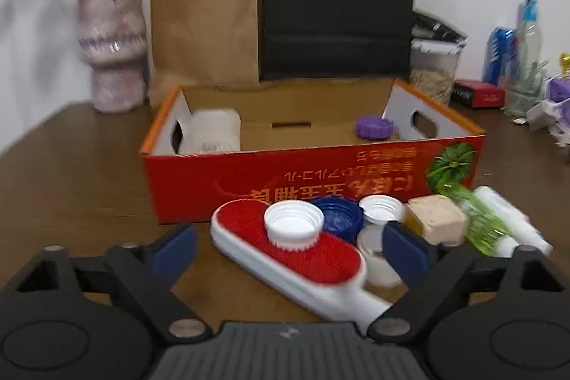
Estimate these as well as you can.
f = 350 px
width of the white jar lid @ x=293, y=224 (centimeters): 3.9
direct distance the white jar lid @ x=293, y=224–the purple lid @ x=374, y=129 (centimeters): 26.5
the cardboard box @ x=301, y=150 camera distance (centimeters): 28.4
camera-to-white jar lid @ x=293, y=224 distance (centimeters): 23.2
